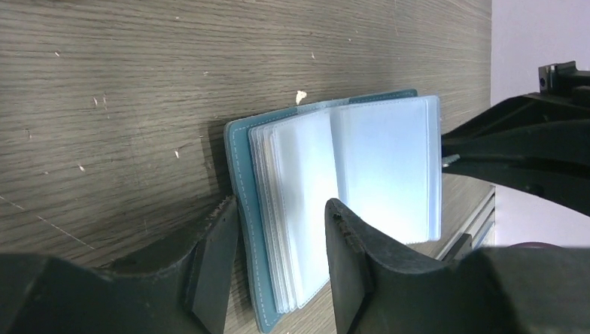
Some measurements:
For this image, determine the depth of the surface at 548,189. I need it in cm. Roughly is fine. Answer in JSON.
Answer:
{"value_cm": 18}
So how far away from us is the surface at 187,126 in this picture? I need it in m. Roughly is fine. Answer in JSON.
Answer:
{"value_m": 0.13}
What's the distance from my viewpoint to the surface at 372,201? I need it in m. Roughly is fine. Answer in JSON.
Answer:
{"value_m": 0.20}
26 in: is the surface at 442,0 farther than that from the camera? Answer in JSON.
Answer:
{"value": false}
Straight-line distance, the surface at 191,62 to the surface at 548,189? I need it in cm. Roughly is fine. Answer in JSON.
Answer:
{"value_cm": 20}
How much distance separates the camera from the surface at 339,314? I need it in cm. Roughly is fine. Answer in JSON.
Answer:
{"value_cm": 11}
